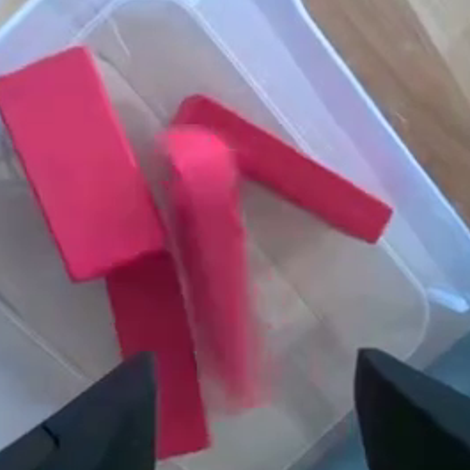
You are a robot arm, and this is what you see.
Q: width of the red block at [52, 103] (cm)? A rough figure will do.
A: Maybe 3 centimetres.
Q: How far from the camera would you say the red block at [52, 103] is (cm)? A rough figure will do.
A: Close to 16 centimetres.
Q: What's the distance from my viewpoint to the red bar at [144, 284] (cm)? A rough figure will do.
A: About 18 centimetres.
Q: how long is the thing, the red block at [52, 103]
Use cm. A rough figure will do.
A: About 6 centimetres.
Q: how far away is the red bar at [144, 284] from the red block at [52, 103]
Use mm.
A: Looks like 59 millimetres.
